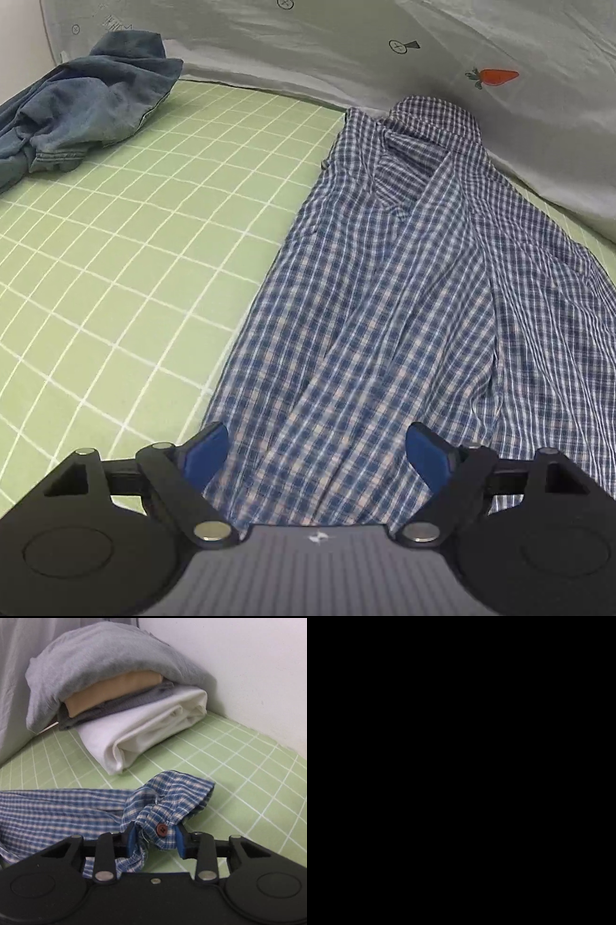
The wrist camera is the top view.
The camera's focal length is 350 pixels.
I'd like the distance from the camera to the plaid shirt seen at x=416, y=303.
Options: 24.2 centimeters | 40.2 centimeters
24.2 centimeters
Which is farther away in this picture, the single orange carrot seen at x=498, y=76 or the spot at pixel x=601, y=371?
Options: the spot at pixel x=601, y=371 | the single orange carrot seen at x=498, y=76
the single orange carrot seen at x=498, y=76
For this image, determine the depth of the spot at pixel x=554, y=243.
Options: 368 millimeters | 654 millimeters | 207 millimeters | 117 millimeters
368 millimeters
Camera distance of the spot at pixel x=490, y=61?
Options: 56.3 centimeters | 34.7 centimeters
34.7 centimeters
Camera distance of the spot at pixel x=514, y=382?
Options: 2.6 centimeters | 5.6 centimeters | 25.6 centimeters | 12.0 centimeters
25.6 centimeters
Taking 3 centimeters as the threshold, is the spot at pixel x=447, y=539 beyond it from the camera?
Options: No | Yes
Yes
